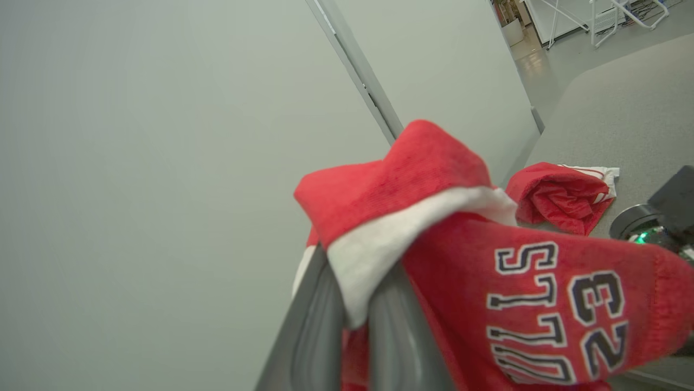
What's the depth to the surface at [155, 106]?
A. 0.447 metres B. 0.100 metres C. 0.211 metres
A. 0.447 metres
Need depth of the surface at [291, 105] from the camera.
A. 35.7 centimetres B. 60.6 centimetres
B. 60.6 centimetres
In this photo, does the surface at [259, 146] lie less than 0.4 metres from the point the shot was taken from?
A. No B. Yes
A. No
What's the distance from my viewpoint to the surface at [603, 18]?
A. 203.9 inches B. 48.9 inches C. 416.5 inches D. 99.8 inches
D. 99.8 inches
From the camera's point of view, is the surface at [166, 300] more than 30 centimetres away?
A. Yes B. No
A. Yes
